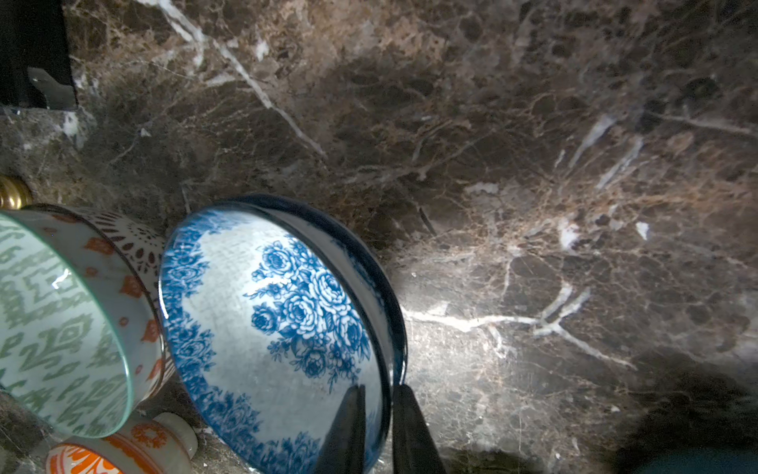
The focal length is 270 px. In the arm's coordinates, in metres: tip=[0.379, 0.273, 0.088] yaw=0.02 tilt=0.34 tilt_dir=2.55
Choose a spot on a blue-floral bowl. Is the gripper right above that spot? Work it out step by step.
Blue-floral bowl: at (272, 338)
Spot straight below the gripper: (410, 300)
Offset right in the image ≈ -0.073 m
Offset up in the image ≈ -0.016 m
Image right, in the arm's axes = (cos(yaw), sin(yaw)) = (cos(0.02), sin(0.02)) = (1.000, 0.020)
Image up, in the arm's axes = (-sin(yaw), cos(yaw)) = (-0.020, 1.000)
Move = offset right × image right + offset up × image up = -0.073 × (1.000, 0.020) + (-0.016) × (-0.020, 1.000) = (-0.073, -0.017) m
Target = tip + move = (0.379, 0.273) + (-0.073, -0.017) = (0.306, 0.256) m
Distance to move = √((-0.073)² + (-0.017)²) = 0.075 m
Lined up (within 0.02 m)? 0.075 ≥ 0.02, so no
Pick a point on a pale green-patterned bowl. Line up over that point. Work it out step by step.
Pale green-patterned bowl: at (80, 341)
Spot straight below the gripper: (410, 300)
Offset right in the image ≈ -0.204 m
Offset up in the image ≈ -0.028 m
Image right, in the arm's axes = (cos(yaw), sin(yaw)) = (cos(0.02), sin(0.02)) = (1.000, 0.020)
Image up, in the arm's axes = (-sin(yaw), cos(yaw)) = (-0.020, 1.000)
Move = offset right × image right + offset up × image up = -0.204 × (1.000, 0.020) + (-0.028) × (-0.020, 1.000) = (-0.203, -0.032) m
Target = tip + move = (0.379, 0.273) + (-0.203, -0.032) = (0.176, 0.241) m
Distance to move = √((-0.203)² + (-0.032)²) = 0.206 m
Lined up before the move (within 0.02 m)? 0.206 ≥ 0.02, so no
